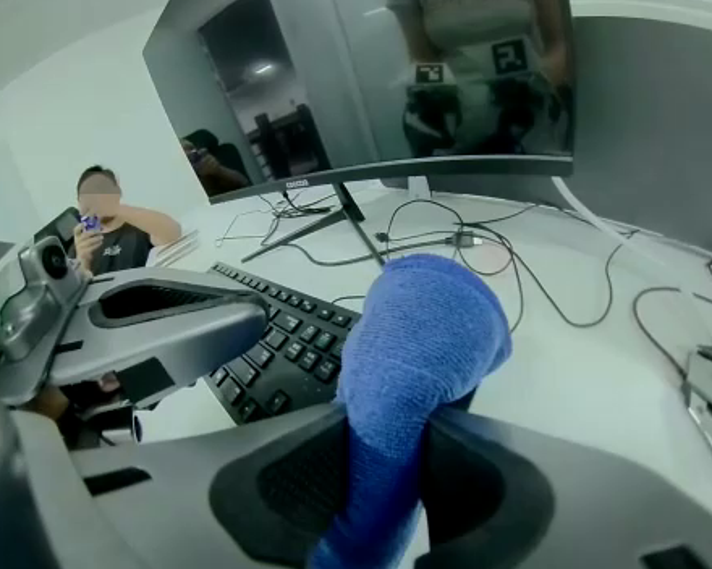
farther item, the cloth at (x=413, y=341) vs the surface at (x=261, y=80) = the surface at (x=261, y=80)
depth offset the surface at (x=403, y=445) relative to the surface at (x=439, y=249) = -20.0cm
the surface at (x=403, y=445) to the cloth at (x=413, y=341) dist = 3.9cm
